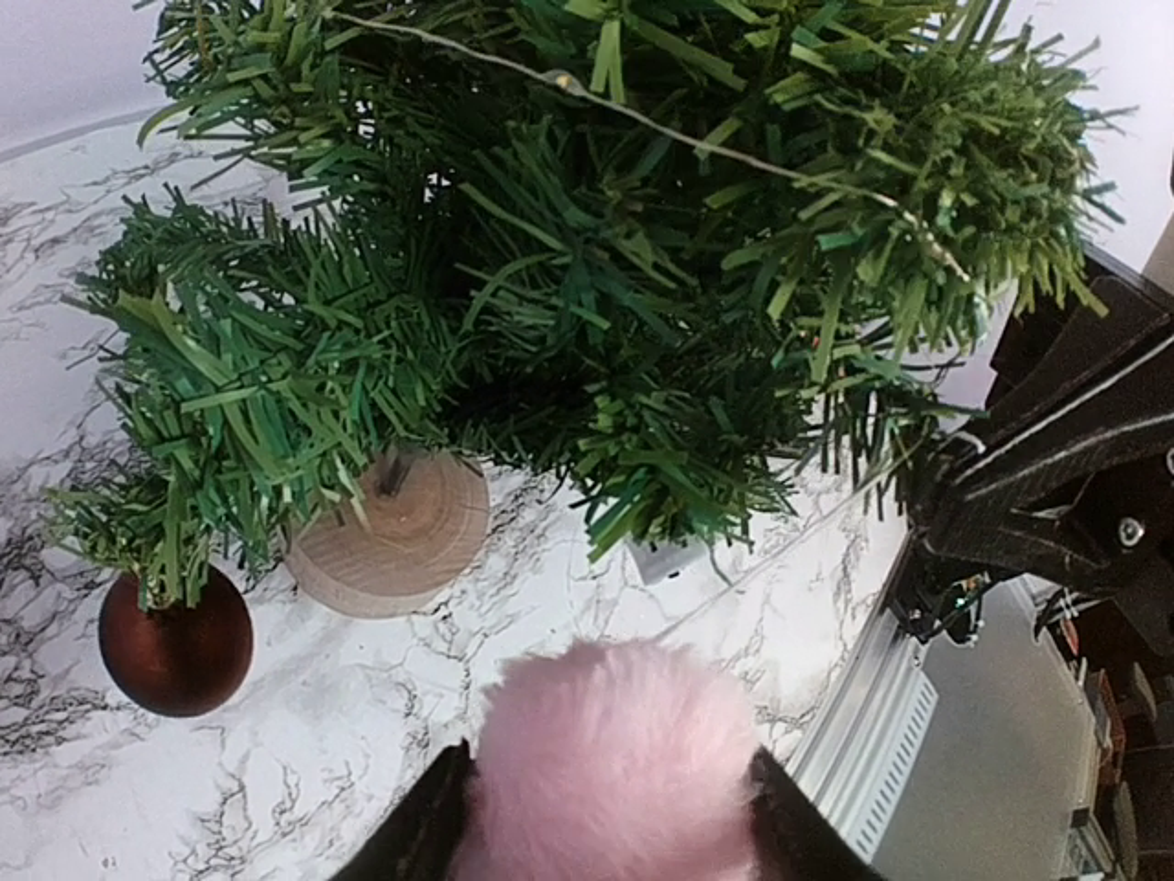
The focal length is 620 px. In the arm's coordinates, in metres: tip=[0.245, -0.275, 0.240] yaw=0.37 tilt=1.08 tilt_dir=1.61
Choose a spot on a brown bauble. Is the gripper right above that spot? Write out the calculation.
Brown bauble: at (177, 659)
Spot straight below the gripper: (604, 774)
Error right in the picture ~ -0.080 m
Error up in the picture ~ 0.019 m
Picture right, in the arm's axes = (cos(yaw), sin(yaw)) = (cos(0.37), sin(0.37)) = (0.932, 0.362)
Picture up, in the arm's axes = (-sin(yaw), cos(yaw)) = (-0.362, 0.932)
Move = error right * picture right + error up * picture up = -0.080 * (0.932, 0.362) + 0.019 * (-0.362, 0.932) = (-0.081, -0.011) m
Goal = tip + move = (0.245, -0.275) + (-0.081, -0.011) = (0.164, -0.286) m
Distance to move = sqrt((-0.081)**2 + (-0.011)**2) = 0.082 m
Lined up (within 0.02 m)? 0.082 >= 0.02, so no
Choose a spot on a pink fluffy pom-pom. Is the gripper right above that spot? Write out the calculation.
Pink fluffy pom-pom: at (576, 802)
Spot straight below the gripper: (604, 774)
Error right in the picture ~ -0.015 m
Error up in the picture ~ -0.005 m
Picture right, in the arm's axes = (cos(yaw), sin(yaw)) = (cos(0.37), sin(0.37)) = (0.932, 0.362)
Picture up, in the arm's axes = (-sin(yaw), cos(yaw)) = (-0.362, 0.932)
Move = error right * picture right + error up * picture up = -0.015 * (0.932, 0.362) + (-0.005) * (-0.362, 0.932) = (-0.012, -0.010) m
Goal = tip + move = (0.245, -0.275) + (-0.012, -0.010) = (0.233, -0.285) m
Distance to move = sqrt((-0.012)**2 + (-0.010)**2) = 0.016 m
Lined up (within 0.02 m)? 0.016 < 0.02, so yes
